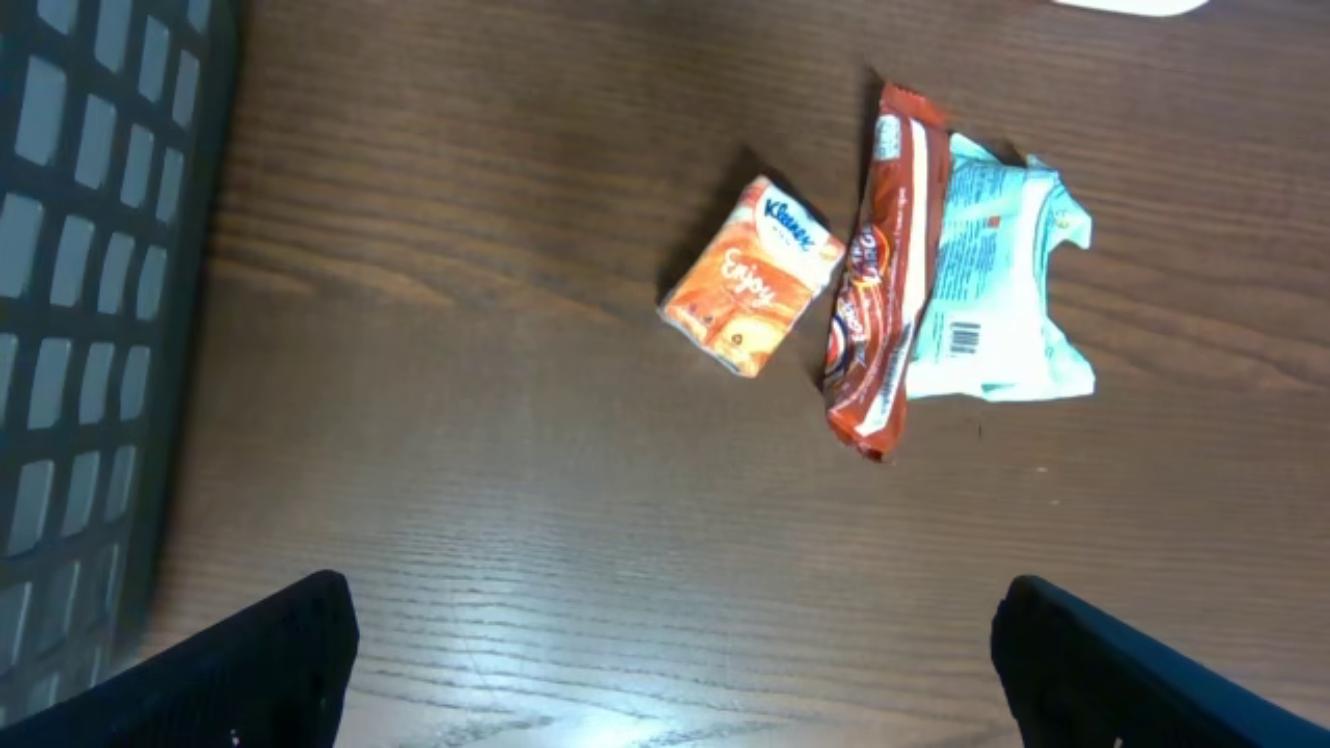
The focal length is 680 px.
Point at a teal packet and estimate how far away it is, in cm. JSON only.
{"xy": [994, 354], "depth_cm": 29.4}
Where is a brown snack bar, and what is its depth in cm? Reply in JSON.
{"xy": [894, 248], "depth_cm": 29.7}
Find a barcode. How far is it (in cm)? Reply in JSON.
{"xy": [963, 329], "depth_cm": 29.6}
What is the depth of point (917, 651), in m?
0.324
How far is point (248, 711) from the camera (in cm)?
8.0
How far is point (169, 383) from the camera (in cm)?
26.8
